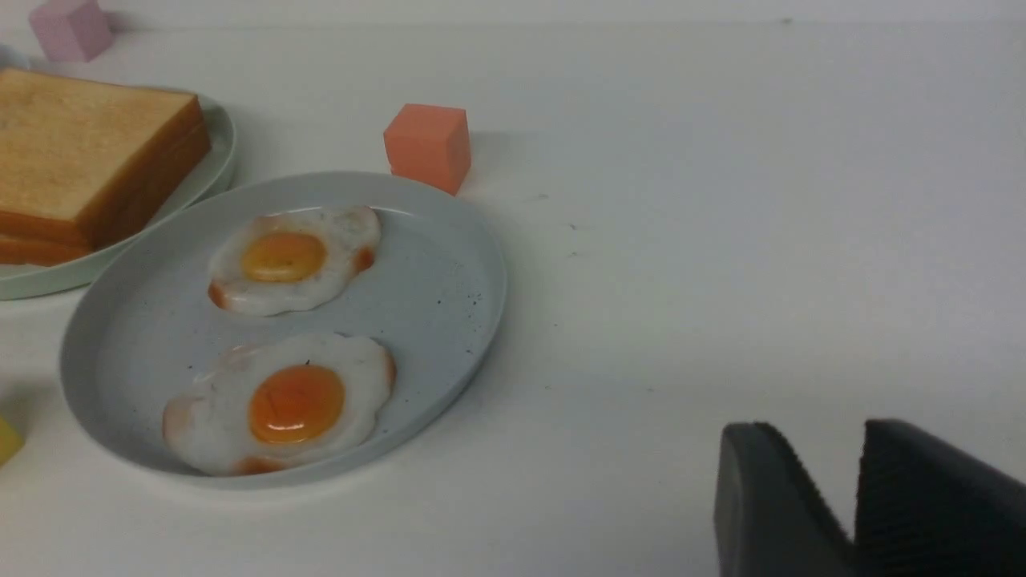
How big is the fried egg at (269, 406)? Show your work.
Real span ≈ 9.0 cm
Endpoints: (163, 427), (393, 382)
Span in pixels = √((393 - 163)² + (427 - 382)²) = 234 px
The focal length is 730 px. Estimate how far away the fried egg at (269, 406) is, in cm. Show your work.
Distance = focal length · real span / span in pixels = 730 · 9.0 / 234 = 28.1 cm
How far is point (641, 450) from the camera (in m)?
0.27
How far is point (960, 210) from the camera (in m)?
0.36
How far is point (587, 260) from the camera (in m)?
0.35
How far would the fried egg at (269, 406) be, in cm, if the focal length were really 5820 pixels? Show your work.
Distance = focal length · real span / span in pixels = 5820 · 9.0 / 234 = 223.8 cm
